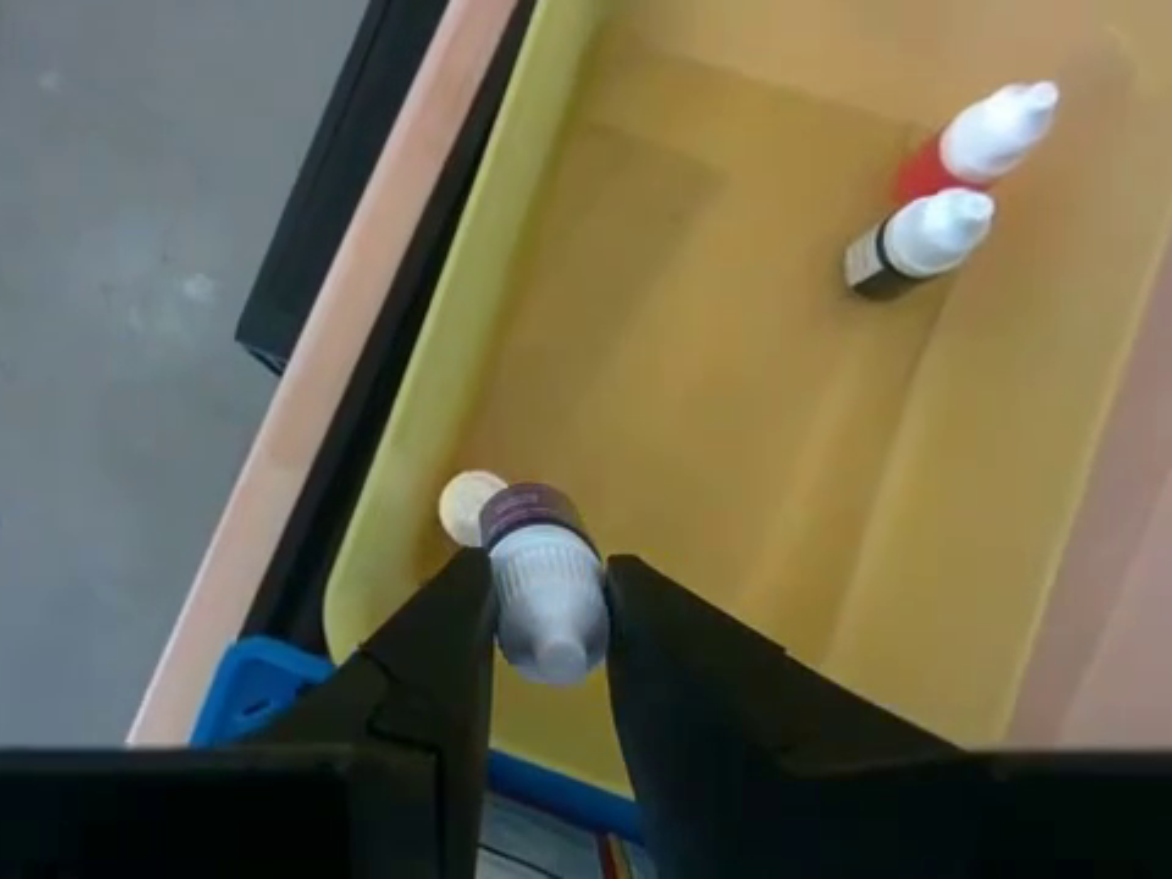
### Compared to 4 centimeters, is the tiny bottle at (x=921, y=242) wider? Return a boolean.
False

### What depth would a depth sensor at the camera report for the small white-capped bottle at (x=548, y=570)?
About 10.6 centimeters

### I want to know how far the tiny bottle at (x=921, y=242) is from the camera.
About 17.7 centimeters

